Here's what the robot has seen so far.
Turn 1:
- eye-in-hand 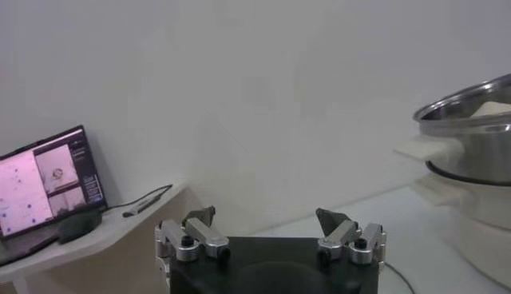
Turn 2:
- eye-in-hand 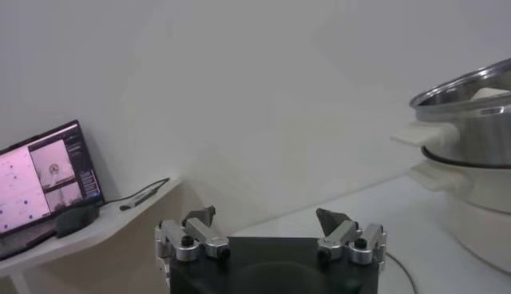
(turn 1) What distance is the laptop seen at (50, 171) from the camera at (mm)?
About 785 millimeters.

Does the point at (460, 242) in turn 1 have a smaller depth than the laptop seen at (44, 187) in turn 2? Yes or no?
Yes.

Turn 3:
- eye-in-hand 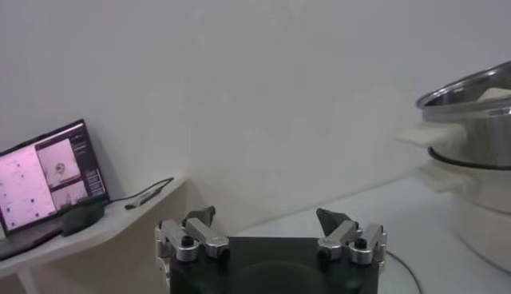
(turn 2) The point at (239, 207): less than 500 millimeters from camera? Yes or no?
No.

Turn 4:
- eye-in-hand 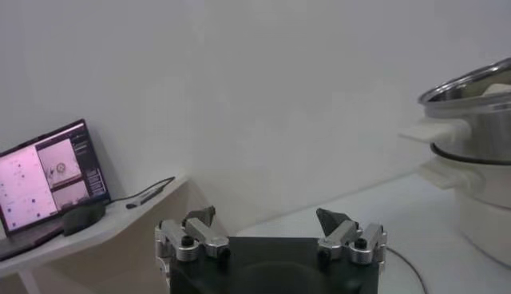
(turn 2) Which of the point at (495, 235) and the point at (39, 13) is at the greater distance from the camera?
The point at (39, 13).

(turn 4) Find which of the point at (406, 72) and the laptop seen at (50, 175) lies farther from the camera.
The laptop seen at (50, 175).

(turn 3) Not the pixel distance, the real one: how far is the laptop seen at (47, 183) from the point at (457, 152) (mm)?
About 1004 millimeters.

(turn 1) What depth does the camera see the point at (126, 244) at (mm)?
About 805 millimeters.

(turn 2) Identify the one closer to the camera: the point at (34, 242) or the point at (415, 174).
The point at (415, 174).

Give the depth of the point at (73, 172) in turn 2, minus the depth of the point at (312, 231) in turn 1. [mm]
144 millimeters.

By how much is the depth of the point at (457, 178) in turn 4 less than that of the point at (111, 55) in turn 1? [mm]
431 millimeters.

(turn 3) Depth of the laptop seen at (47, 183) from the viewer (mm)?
About 792 millimeters.

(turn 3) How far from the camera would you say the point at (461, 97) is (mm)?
About 404 millimeters.

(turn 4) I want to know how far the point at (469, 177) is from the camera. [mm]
About 295 millimeters.

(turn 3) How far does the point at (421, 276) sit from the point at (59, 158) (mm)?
About 936 millimeters.

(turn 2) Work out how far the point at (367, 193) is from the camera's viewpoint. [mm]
About 651 millimeters.

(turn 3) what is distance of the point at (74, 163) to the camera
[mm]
About 776 millimeters.

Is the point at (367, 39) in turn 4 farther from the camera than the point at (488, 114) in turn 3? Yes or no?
Yes.

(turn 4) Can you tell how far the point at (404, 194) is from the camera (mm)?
About 580 millimeters.

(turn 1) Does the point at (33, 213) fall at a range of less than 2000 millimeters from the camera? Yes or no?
Yes.

